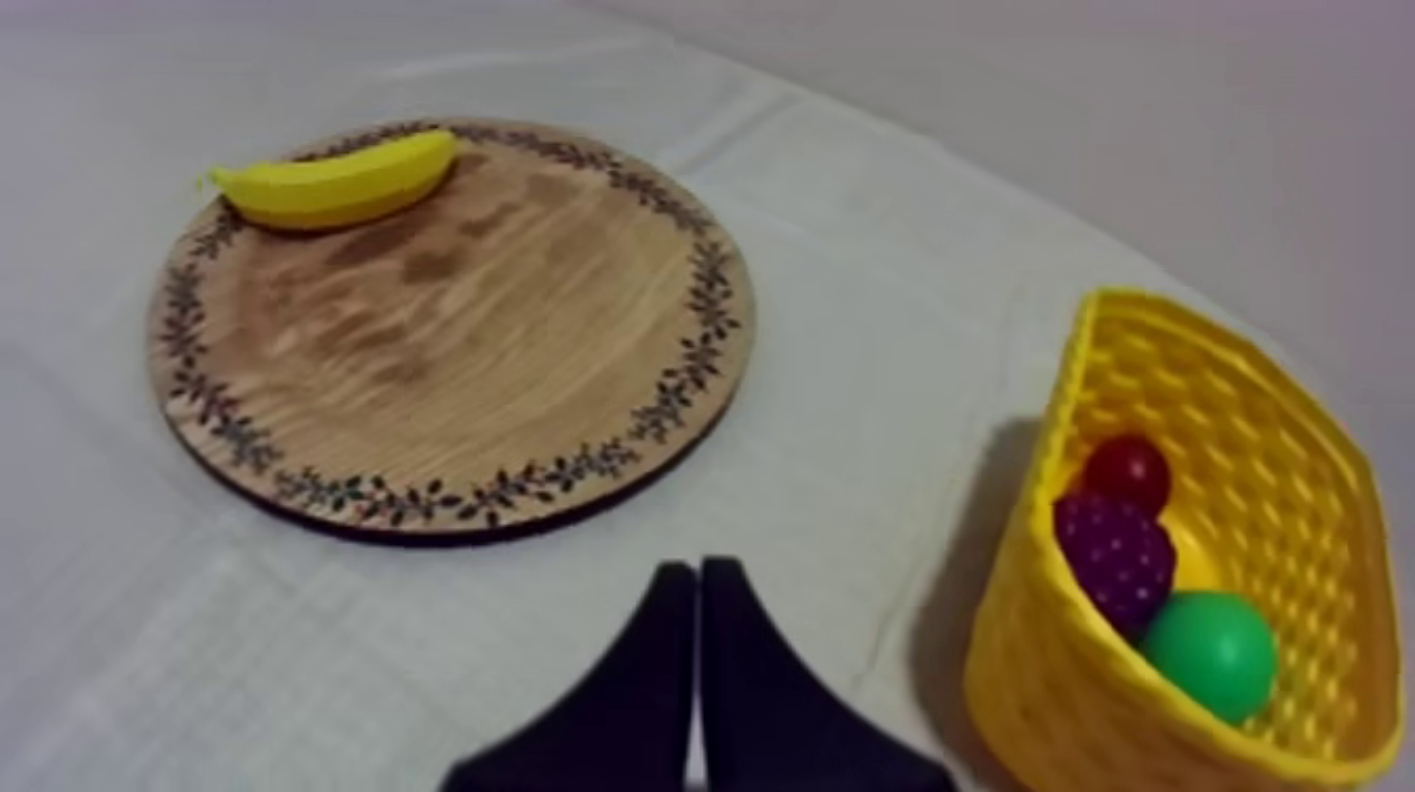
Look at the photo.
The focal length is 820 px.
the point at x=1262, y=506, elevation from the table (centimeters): 4
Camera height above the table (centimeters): 27
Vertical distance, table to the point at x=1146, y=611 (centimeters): 3
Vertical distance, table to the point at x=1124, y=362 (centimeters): 7
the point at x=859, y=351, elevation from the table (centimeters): 0
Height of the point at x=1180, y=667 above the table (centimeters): 4
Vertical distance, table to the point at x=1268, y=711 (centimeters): 3
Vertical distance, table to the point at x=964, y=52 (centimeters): 8
